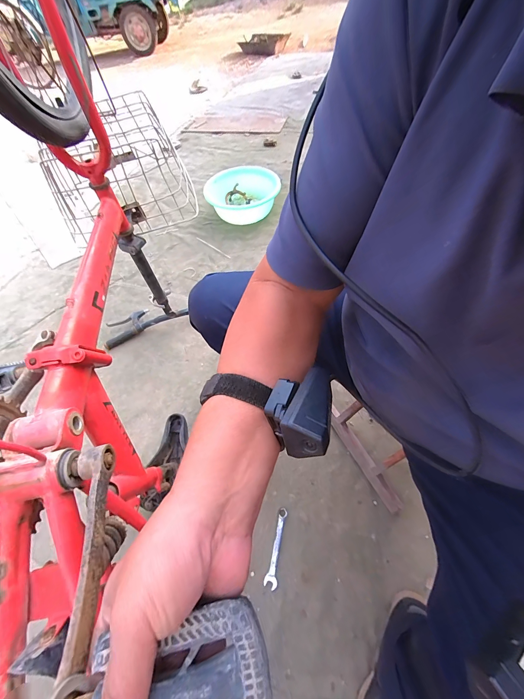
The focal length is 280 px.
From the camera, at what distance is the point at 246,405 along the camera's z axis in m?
0.219

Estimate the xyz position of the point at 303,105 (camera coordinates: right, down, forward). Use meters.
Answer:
(0.283, -1.677, 1.935)

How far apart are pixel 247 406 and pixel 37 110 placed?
0.484 m

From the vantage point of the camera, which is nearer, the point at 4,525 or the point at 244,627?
the point at 244,627

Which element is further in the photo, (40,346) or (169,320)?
(169,320)

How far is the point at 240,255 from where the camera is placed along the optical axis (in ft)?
3.924

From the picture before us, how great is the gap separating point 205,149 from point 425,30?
79.38 inches

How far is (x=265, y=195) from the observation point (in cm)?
145.7

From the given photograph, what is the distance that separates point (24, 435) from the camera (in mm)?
282

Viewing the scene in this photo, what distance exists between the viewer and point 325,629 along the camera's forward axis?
22.17 inches

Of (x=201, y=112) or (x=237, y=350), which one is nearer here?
(x=237, y=350)

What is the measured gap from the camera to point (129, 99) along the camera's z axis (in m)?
0.629

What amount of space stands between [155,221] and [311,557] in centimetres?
148.5

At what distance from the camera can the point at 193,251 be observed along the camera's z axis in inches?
49.65

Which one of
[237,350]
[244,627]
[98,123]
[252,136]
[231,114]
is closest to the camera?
[244,627]

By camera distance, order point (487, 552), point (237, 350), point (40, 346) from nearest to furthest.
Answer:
point (237, 350), point (487, 552), point (40, 346)

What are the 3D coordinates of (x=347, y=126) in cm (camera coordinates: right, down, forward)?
(5.4, -14.4, 18.2)

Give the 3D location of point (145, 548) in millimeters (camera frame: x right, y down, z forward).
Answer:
(-68, 116, 165)

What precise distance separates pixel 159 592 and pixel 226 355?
16.1cm

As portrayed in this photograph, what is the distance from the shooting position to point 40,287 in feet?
4.021

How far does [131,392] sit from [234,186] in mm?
1090

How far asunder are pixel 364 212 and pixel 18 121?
0.459 m

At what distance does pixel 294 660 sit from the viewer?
55.8cm
